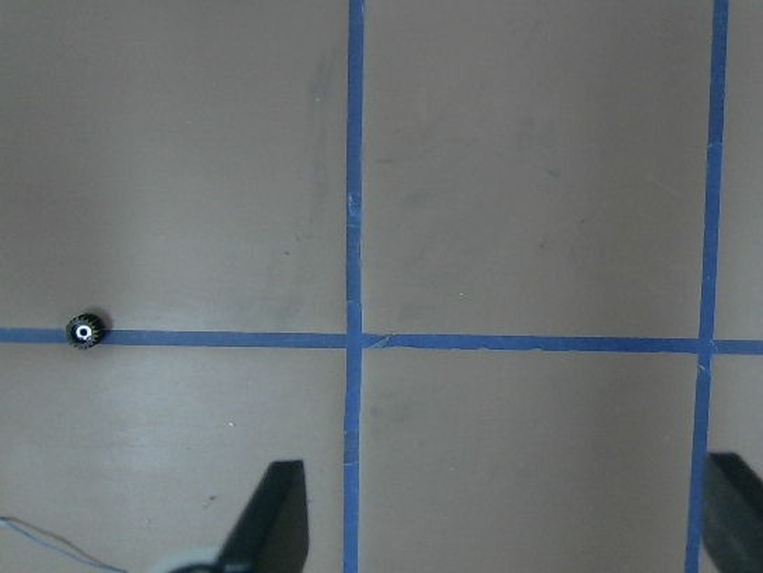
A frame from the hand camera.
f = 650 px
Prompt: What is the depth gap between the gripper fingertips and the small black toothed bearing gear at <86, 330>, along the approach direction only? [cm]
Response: 26.1

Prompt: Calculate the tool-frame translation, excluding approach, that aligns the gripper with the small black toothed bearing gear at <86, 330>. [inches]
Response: left: 9.9, then down: 1.3

